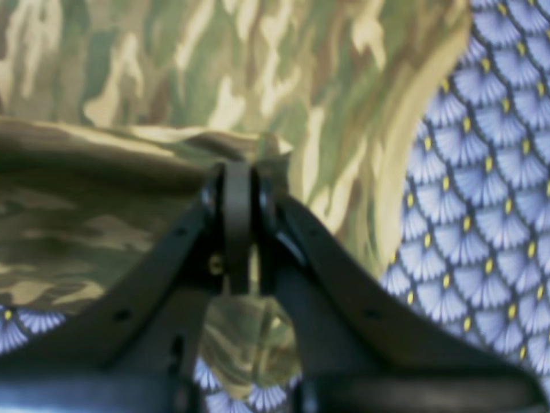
In camera coordinates, the surface at (358, 101) has a depth of 209 mm.
The surface at (214, 93) has a depth from the camera of 204 mm.
Comparing the surface at (157, 292) with the surface at (314, 146), the object at greater depth is the surface at (314, 146).
From the look of it, the surface at (535, 141) is 222 mm from the camera.
The distance between the lens and the surface at (297, 182) is 205 mm.
The camera is separated from the surface at (360, 314) by 59 mm.
The distance from the surface at (360, 314) to the surface at (314, 146) is 158 mm.
The Euclidean distance from the surface at (535, 141) to the surface at (358, 101) measures 122 mm.
